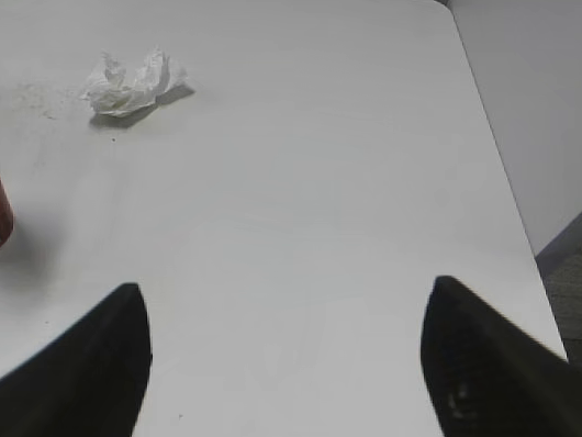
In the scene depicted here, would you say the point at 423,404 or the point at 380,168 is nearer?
the point at 423,404

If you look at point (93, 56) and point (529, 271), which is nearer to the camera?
point (529, 271)

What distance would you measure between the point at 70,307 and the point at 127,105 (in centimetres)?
17.6

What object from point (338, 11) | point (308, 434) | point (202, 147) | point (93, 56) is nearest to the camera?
point (308, 434)

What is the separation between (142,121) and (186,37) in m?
0.13

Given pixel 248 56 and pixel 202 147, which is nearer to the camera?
pixel 202 147

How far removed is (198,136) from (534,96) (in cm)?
28.8

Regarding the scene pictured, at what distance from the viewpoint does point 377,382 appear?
13.89 inches

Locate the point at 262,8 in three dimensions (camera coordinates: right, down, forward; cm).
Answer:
(-3.0, -22.9, 58.6)

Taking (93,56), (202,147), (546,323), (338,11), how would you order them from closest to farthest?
(546,323) < (202,147) < (93,56) < (338,11)

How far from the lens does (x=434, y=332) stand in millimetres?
115

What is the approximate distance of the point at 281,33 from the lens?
1.854 feet

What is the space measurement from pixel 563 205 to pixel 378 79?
22.2cm

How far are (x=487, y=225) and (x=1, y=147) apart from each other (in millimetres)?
391

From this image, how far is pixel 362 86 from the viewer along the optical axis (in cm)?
53.5

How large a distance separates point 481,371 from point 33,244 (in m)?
0.35

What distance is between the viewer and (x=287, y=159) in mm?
458

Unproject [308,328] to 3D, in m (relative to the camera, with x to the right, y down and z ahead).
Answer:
(0.012, 0.075, 0.367)

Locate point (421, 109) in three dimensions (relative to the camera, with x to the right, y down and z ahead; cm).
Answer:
(12.8, -10.7, 52.8)

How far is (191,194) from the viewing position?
1.373 ft

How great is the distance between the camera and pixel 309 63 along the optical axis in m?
0.54

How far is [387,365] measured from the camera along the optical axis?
14.22 inches

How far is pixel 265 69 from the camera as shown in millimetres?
525
